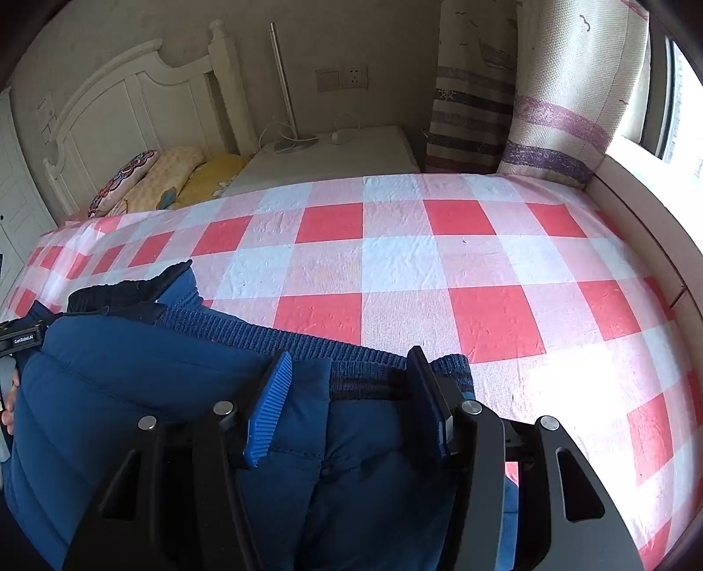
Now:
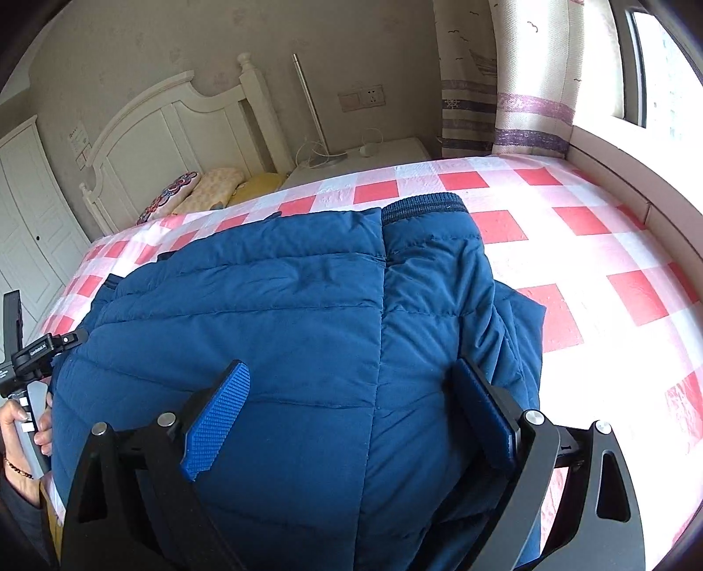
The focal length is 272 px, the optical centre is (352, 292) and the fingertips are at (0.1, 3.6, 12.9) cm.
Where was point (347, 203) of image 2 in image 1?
[288, 240]
